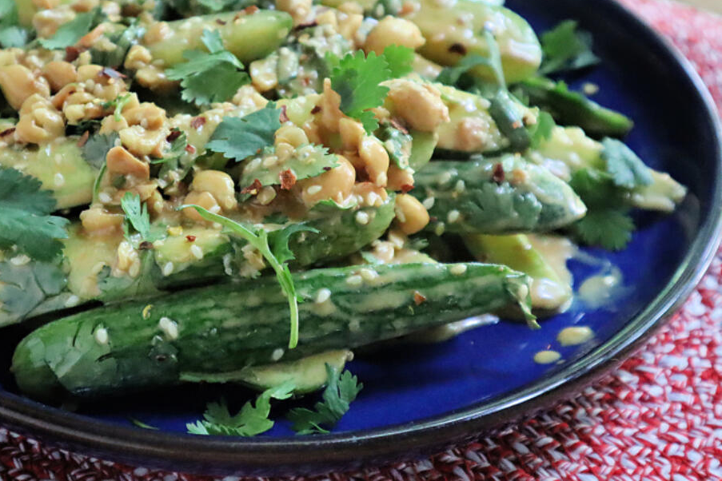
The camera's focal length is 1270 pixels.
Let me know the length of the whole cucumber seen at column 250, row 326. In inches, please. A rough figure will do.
5 inches
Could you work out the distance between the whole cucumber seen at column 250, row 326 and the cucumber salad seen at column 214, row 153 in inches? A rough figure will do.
2 inches
